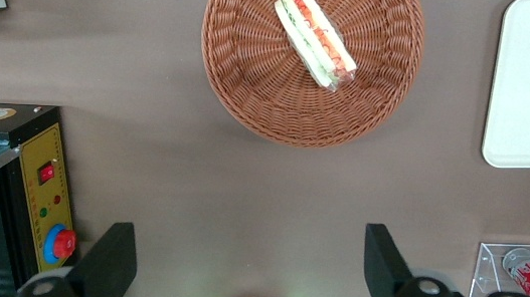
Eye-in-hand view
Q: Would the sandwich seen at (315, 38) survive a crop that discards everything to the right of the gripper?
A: No
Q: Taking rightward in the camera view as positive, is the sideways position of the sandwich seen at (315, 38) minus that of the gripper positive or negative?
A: Positive
